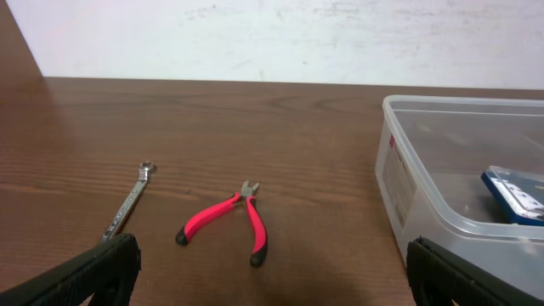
Laterally, the container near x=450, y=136 lies away from the gripper tips by 20.8 centimeters right.
Laterally, the silver wrench lies away from the gripper tips by 15.7 centimeters left.
Ignoring sideways offset, the container is ahead of the fingertips along the tool axis by 22.8 centimeters.
